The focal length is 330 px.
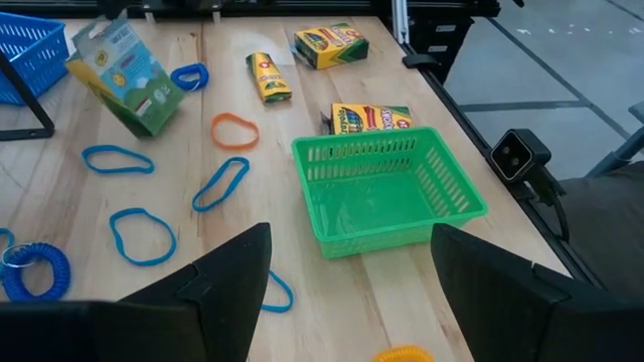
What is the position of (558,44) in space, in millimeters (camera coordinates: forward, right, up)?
(2588, 1882, 1118)

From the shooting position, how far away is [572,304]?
0.188ft

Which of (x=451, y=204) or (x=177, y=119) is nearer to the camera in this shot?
(x=451, y=204)

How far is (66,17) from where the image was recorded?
1.710 feet

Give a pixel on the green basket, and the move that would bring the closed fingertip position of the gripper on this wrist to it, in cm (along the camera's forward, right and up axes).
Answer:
(387,191), offset (24.2, 5.8, 1.1)

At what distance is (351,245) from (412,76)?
1.128 feet

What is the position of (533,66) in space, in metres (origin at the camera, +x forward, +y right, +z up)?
(2.320, 1.504, 0.842)

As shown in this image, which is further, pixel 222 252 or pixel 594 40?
pixel 594 40

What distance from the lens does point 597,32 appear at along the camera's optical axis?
278.7 cm

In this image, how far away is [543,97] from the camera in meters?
2.07

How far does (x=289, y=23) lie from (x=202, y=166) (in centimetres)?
36.1

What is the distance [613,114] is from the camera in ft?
6.60

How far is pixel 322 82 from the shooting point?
1.560 ft

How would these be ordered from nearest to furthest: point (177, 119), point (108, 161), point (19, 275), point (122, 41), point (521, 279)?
1. point (521, 279)
2. point (19, 275)
3. point (122, 41)
4. point (108, 161)
5. point (177, 119)

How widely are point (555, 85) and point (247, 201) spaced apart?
8.392ft

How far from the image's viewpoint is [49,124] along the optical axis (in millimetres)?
353

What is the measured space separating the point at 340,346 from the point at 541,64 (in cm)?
279.3

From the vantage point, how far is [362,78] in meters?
0.49
